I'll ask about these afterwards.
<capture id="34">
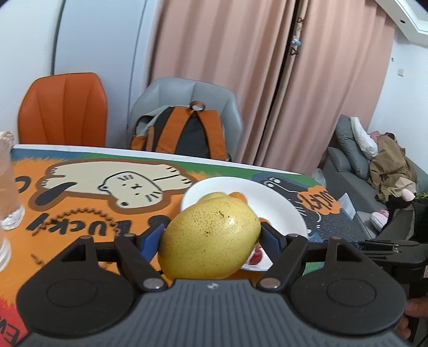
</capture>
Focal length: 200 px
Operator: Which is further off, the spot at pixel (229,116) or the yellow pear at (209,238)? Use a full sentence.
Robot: Between the spot at pixel (229,116) and the yellow pear at (209,238), the more distant from the lens is the spot at pixel (229,116).
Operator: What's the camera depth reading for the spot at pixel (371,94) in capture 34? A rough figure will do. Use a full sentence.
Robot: From where the picture was taken, the spot at pixel (371,94) in capture 34 is about 161 cm away.
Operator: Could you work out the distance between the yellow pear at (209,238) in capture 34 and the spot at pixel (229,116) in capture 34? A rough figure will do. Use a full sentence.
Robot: The distance of the yellow pear at (209,238) in capture 34 from the spot at pixel (229,116) in capture 34 is about 75 cm.
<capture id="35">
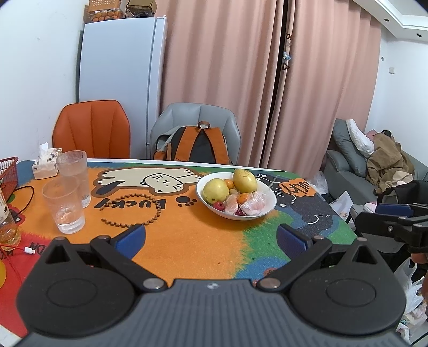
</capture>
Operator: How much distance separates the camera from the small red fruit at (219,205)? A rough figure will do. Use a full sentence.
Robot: Measured from the camera, the small red fruit at (219,205) is 45 cm away.
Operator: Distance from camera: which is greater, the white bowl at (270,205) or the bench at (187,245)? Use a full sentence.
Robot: As for the white bowl at (270,205) and the bench at (187,245), the farther away is the white bowl.
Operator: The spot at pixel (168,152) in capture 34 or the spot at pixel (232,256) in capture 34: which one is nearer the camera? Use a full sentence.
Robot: When the spot at pixel (168,152) in capture 34 and the spot at pixel (232,256) in capture 34 are compared by distance to the camera, the closer is the spot at pixel (232,256) in capture 34.
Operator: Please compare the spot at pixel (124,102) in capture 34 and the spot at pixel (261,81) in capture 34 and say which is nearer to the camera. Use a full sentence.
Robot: Comparing how far the spot at pixel (124,102) in capture 34 and the spot at pixel (261,81) in capture 34 are from the camera, the nearer is the spot at pixel (124,102) in capture 34.
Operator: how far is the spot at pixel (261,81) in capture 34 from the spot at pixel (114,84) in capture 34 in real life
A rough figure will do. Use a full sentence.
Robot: The estimated distance from the spot at pixel (261,81) in capture 34 to the spot at pixel (114,84) in capture 34 is 107 cm.
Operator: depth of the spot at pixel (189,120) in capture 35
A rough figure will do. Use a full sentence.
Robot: Measured from the camera, the spot at pixel (189,120) in capture 35 is 105 cm away.
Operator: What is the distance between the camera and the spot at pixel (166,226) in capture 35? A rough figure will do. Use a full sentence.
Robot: From the lens, the spot at pixel (166,226) in capture 35 is about 41 cm away.
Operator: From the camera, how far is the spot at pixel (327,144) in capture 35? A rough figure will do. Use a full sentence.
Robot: Along the camera's viewing axis, the spot at pixel (327,144) in capture 35 is 201 cm out.
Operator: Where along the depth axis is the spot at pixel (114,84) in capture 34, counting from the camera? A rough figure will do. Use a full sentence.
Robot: The camera sees the spot at pixel (114,84) in capture 34 at a depth of 85 cm.
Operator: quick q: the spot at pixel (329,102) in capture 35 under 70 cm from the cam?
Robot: no
